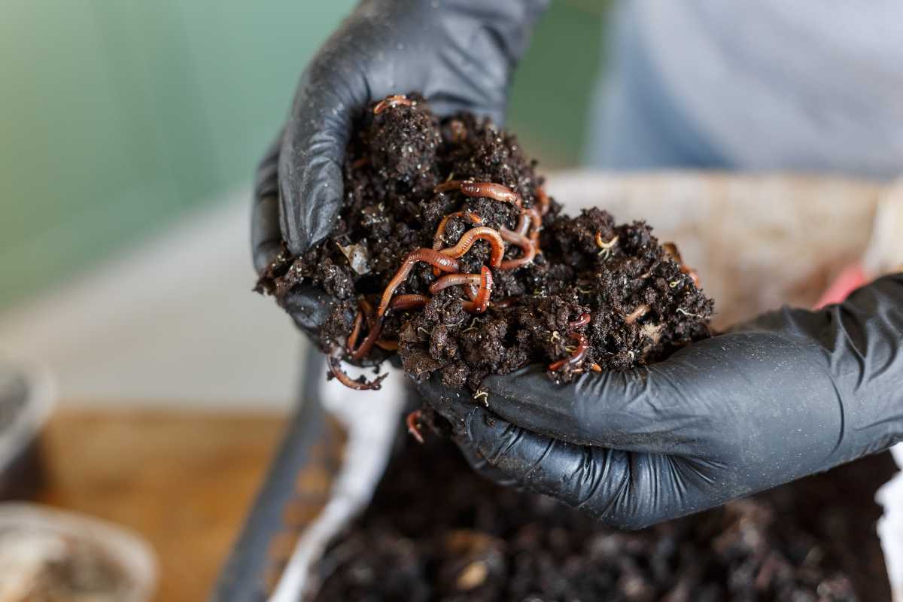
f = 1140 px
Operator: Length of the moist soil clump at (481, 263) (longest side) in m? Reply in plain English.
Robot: Measured end to end, the moist soil clump at (481, 263) is approximately 0.156 m.
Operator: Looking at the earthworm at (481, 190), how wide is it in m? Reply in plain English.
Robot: The physical width of the earthworm at (481, 190) comes out to 0.005 m.
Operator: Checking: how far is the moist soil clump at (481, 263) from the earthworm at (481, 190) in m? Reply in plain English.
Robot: The actual distance between the moist soil clump at (481, 263) and the earthworm at (481, 190) is close to 0.026 m.
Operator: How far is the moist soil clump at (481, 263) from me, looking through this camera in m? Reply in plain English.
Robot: The photo places the moist soil clump at (481, 263) at a depth of 0.406 m.
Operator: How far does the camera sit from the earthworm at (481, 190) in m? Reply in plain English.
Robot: The earthworm at (481, 190) appears at a camera distance of 0.406 m.
